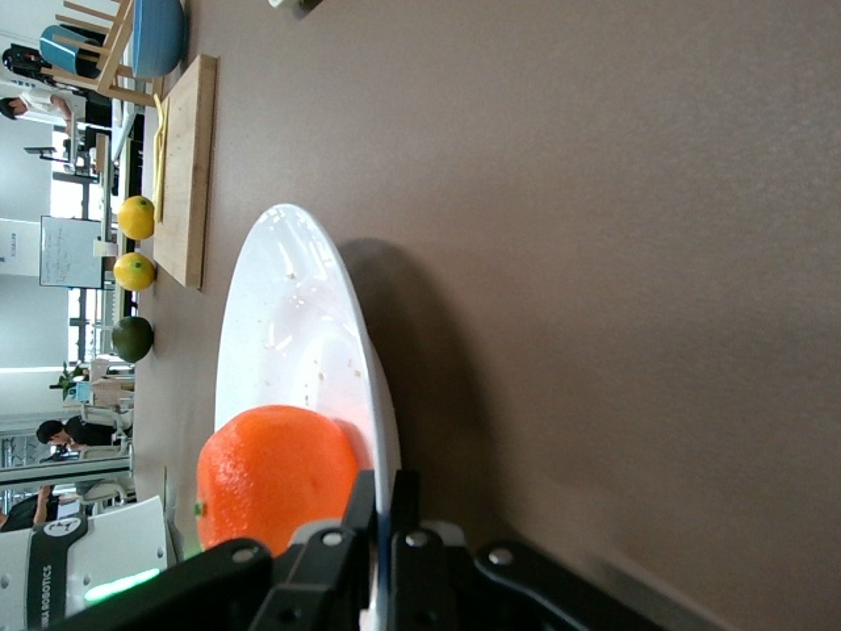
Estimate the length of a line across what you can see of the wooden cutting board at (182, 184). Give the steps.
Actual span ≈ 23.9 cm
Opposite edges: (176, 279), (192, 62)
Span in pixels = sqrt((192 - 176)^2 + (279 - 62)^2) = 218 px
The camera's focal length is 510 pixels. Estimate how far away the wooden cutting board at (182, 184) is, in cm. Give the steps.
Distance = focal length * actual span / span in pixels = 510 * 23.9 / 218 = 55.9 cm
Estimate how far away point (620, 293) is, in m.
0.121
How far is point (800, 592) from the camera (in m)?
0.089
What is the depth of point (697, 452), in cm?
10.5
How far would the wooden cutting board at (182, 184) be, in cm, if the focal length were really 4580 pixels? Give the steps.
Distance = focal length * actual span / span in pixels = 4580 * 23.9 / 218 = 502.1 cm
